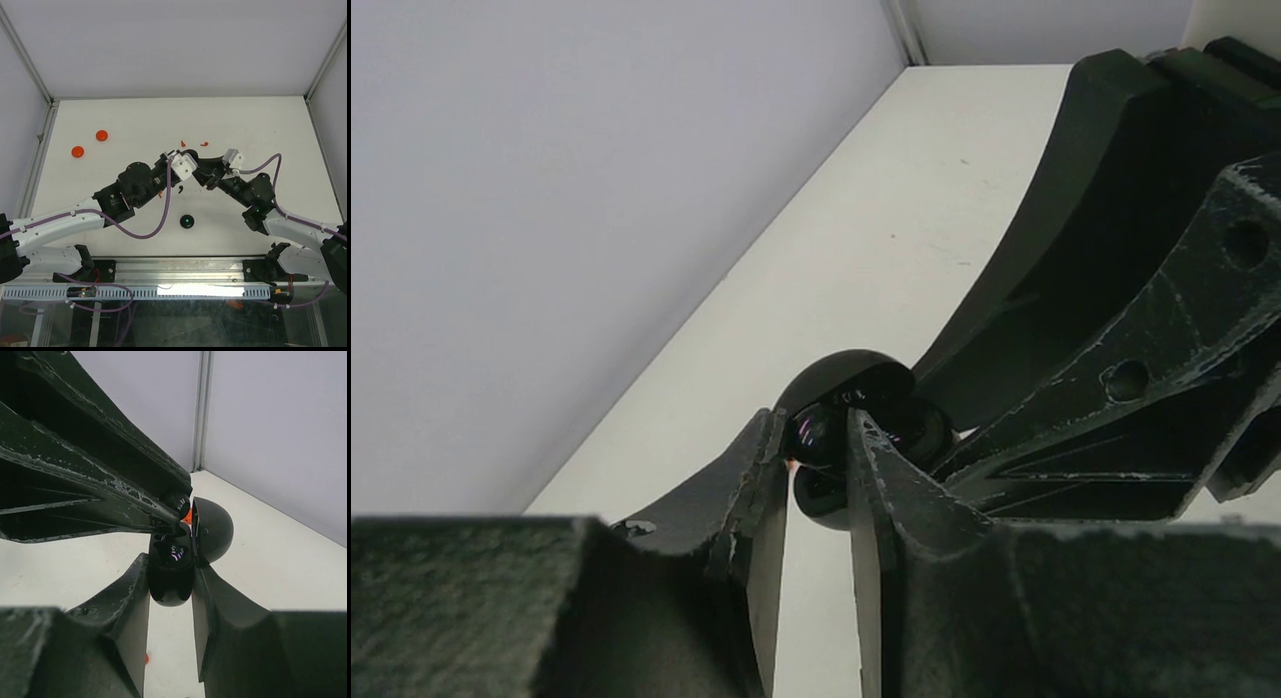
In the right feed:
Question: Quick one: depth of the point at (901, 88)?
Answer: 0.766 metres

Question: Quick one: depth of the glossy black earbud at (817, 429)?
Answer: 0.148 metres

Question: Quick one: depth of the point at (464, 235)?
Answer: 0.528 metres

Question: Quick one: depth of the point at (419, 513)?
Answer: 0.583 metres

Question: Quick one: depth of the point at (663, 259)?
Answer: 0.671 metres

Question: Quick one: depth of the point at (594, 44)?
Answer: 0.546 metres

